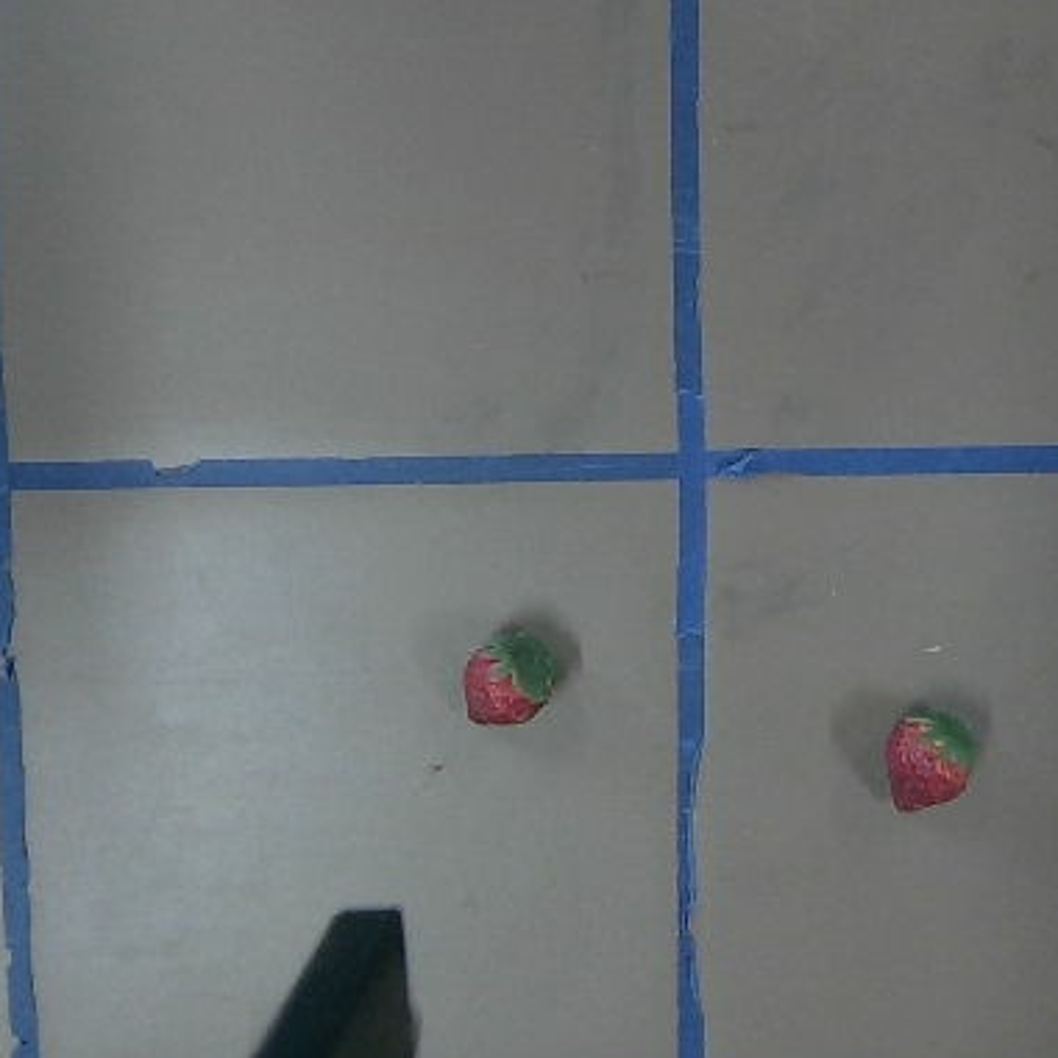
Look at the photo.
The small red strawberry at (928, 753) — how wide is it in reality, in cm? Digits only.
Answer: 3.1
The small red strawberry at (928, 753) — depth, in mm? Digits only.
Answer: 453
